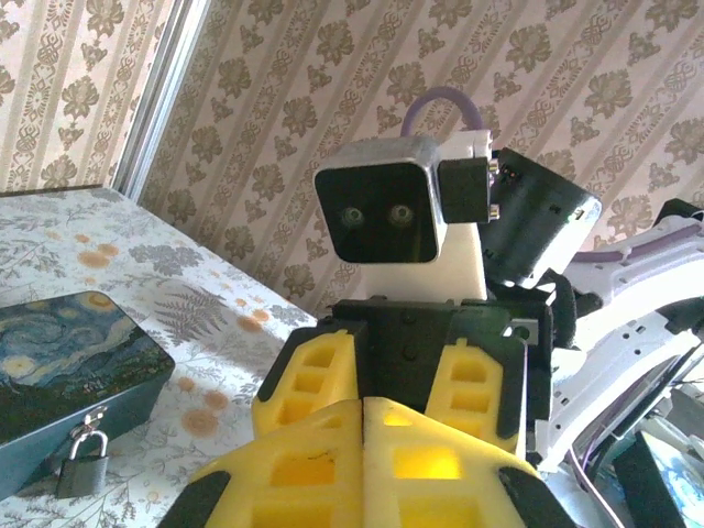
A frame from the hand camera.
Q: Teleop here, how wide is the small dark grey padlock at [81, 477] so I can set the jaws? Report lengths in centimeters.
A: 3.2
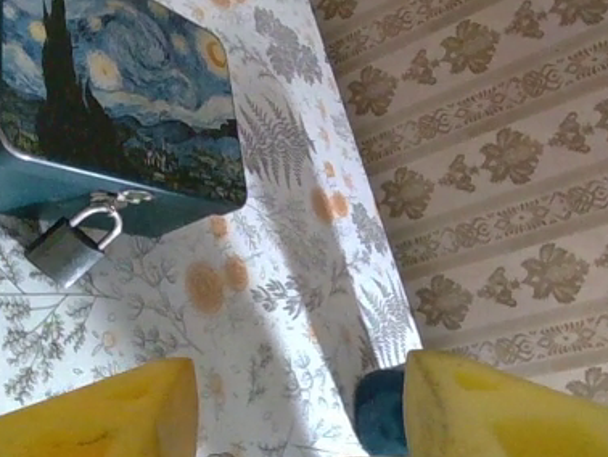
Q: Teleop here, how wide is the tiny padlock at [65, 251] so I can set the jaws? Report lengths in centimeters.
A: 3.2
